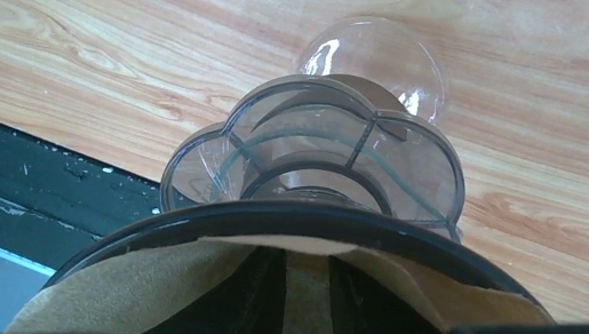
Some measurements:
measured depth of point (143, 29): 29.5 centimetres
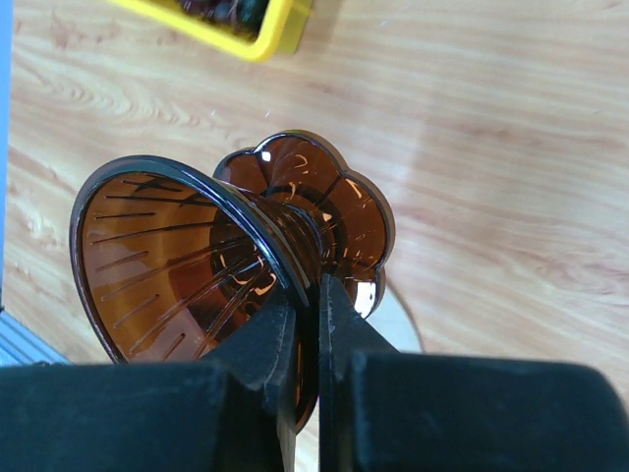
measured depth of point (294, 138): 17.3 centimetres
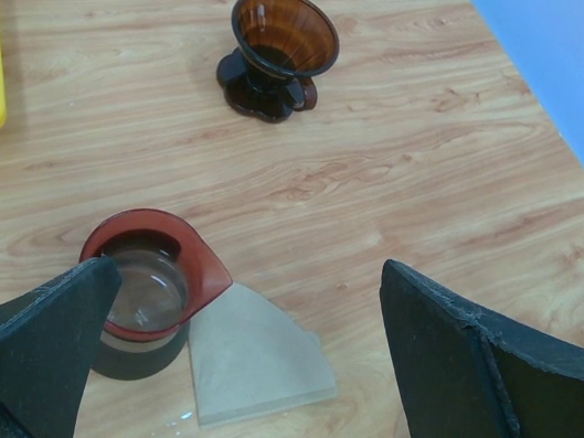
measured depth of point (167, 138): 44.1 centimetres
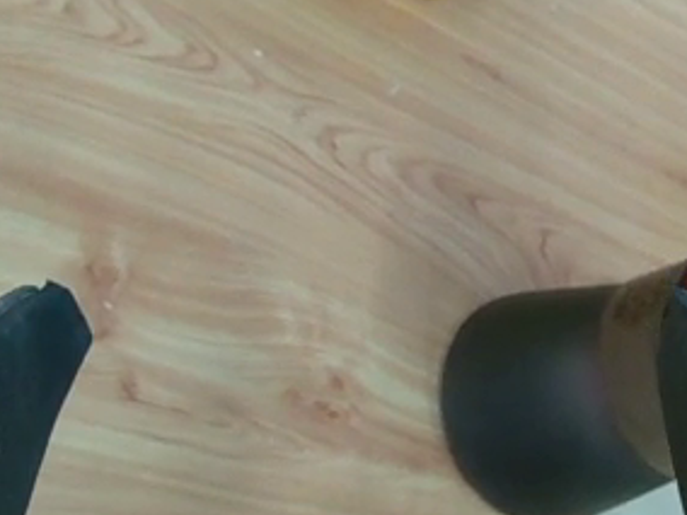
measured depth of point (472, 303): 42.3 centimetres
